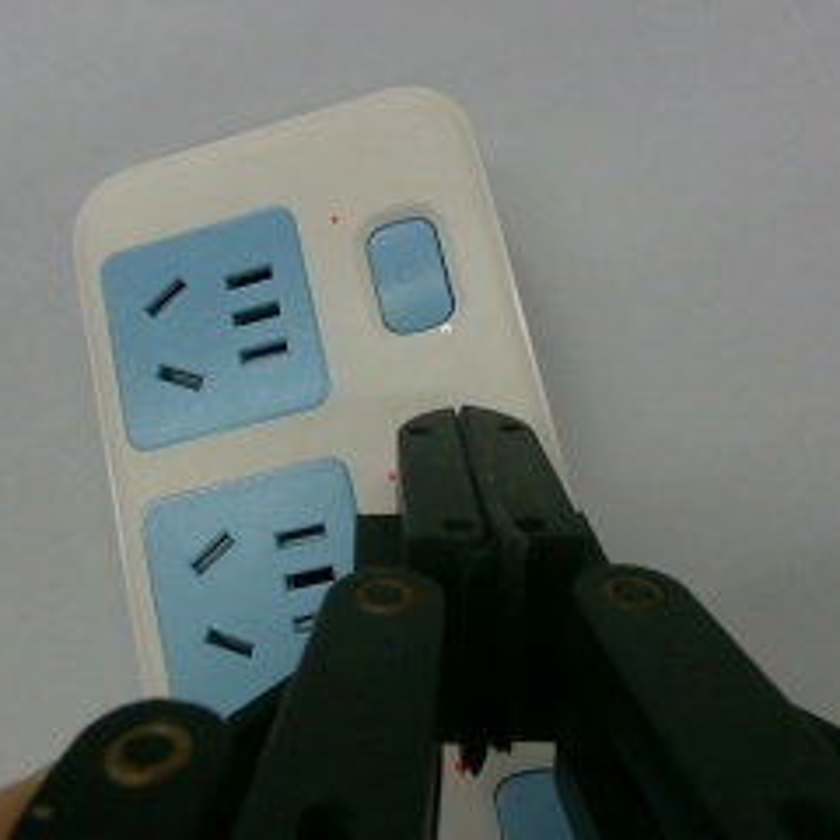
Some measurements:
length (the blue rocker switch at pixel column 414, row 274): 18 mm.
